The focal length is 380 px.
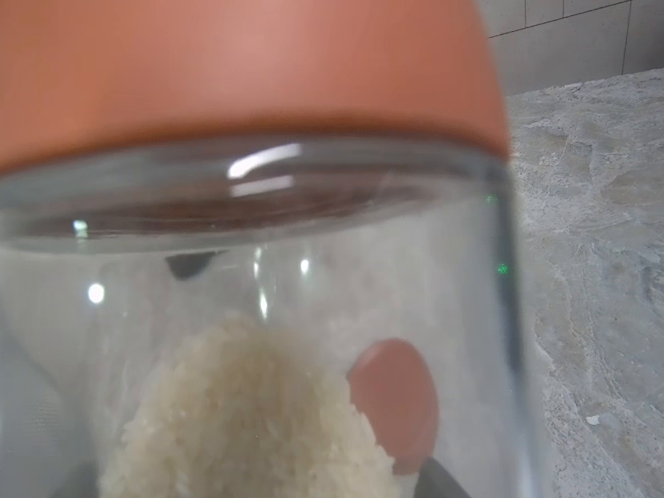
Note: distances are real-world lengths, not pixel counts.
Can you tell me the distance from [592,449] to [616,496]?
0.024m

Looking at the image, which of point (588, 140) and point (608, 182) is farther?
point (588, 140)

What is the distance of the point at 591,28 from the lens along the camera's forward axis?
53.9 centimetres

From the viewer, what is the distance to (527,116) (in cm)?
49.8

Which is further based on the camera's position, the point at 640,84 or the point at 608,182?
the point at 640,84

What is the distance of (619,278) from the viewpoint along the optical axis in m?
0.331

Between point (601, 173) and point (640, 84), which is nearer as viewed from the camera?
point (601, 173)

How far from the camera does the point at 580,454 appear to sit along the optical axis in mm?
260

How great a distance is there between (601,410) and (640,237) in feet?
0.479

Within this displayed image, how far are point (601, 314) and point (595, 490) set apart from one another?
117 millimetres

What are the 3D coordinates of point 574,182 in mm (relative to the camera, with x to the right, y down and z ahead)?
(221, -58, 408)

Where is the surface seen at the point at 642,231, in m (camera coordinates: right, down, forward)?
(0.237, -0.013, 0.352)

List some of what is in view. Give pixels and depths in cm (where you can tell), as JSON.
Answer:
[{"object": "red-lidded jar", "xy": [222, 333]}, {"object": "moldy rice", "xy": [252, 453], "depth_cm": 5.7}]

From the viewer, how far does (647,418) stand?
265 mm

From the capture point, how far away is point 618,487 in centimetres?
24.6

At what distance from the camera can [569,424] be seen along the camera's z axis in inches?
10.74

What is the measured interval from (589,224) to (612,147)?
10.4cm

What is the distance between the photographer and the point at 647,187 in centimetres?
38.0
